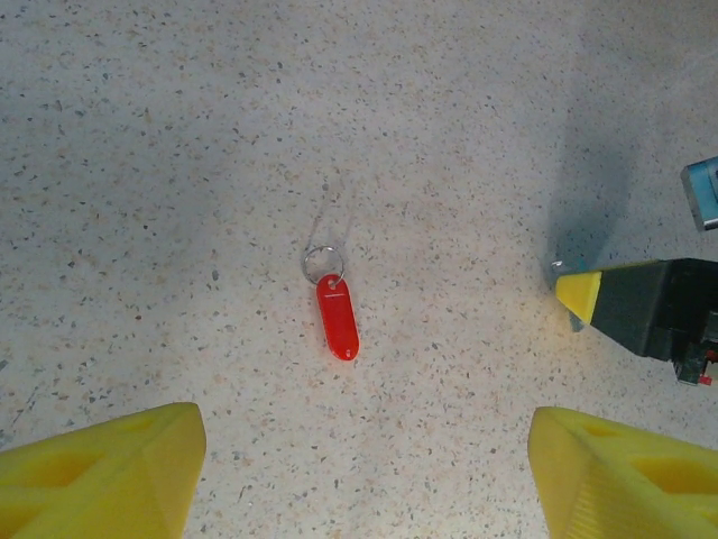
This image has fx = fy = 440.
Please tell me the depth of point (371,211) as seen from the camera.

275mm

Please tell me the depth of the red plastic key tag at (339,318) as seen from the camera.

239mm

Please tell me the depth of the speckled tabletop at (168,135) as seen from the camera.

234mm

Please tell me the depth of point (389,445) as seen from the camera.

242mm

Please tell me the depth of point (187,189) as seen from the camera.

232mm

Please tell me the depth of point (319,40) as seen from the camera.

291mm

